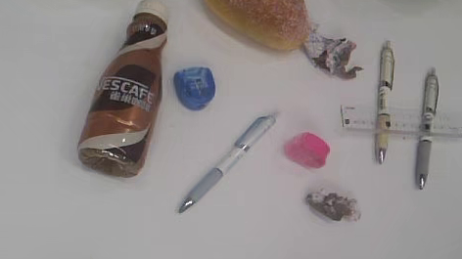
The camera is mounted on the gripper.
The object referred to as the bottle is roughly 16.5 centimeters long.
Side to side, the width of the bottle is about 5.4 centimeters.
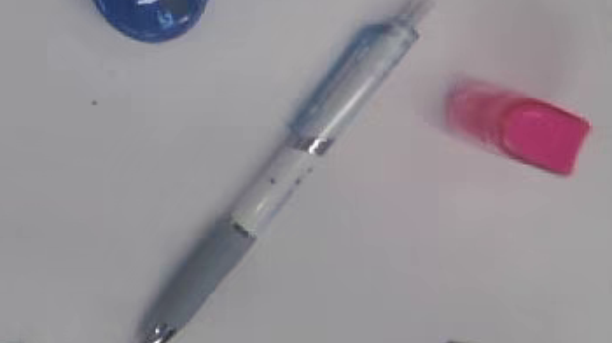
The object referred to as the pink pencil sharpener is roughly 4.6 centimeters long.
Side to side, the width of the pink pencil sharpener is about 1.9 centimeters.
